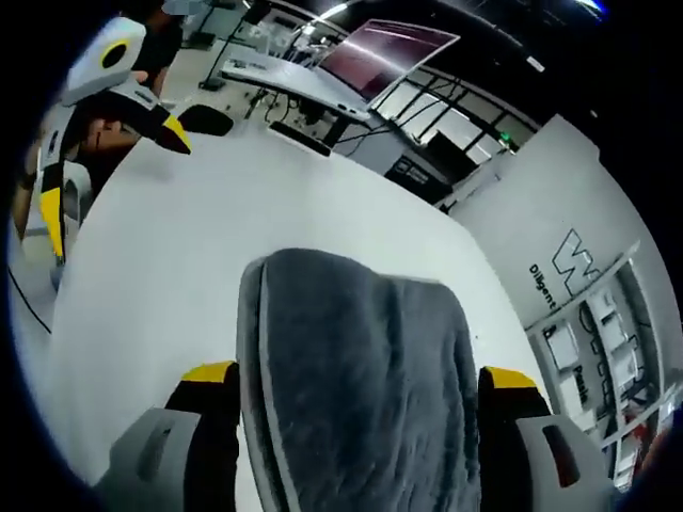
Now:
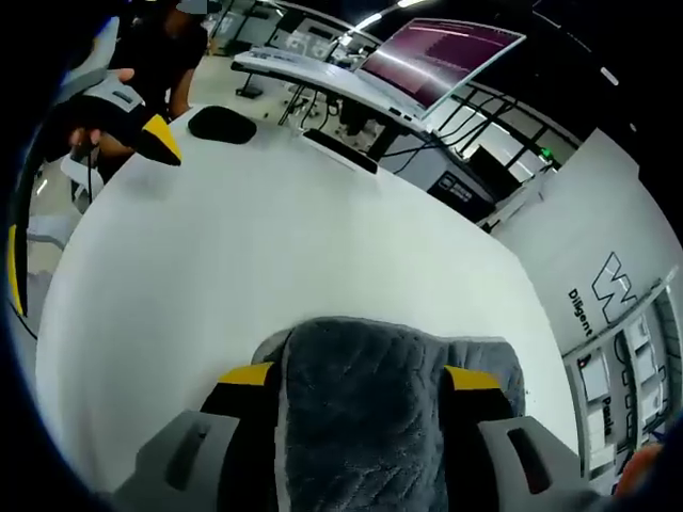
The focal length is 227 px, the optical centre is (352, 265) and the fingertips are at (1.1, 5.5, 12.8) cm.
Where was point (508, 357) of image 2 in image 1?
[448, 298]
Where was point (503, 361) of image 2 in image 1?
[442, 299]
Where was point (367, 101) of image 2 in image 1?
[320, 100]
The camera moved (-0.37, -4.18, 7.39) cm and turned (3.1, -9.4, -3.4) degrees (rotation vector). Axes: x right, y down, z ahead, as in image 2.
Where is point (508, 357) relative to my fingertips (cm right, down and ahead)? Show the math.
In image 1: (448, 298)
Lens distortion: too large to triangulate
Estimated depth ≈ 22.9 cm
Right of the camera ≈ 20.5 cm
Down from the camera ≈ 12.1 cm
Offset = (right, down, depth) - fingertips = (20.5, 12.1, 22.9) - (1.1, 5.5, 12.8) = (19.4, 6.6, 10.1) cm
Would closing now pinch that exact spot? no
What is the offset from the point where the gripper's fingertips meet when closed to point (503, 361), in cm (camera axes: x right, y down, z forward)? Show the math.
In image 1: (442, 299)
Lens distortion: too large to triangulate
Estimated depth ≈ 22.2 cm
Right of the camera ≈ 19.0 cm
Down from the camera ≈ 12.1 cm
Offset = (right, down, depth) - fingertips = (19.0, 12.1, 22.2) - (1.1, 5.5, 12.8) = (17.9, 6.6, 9.4) cm
Would closing now pinch that exact spot? no
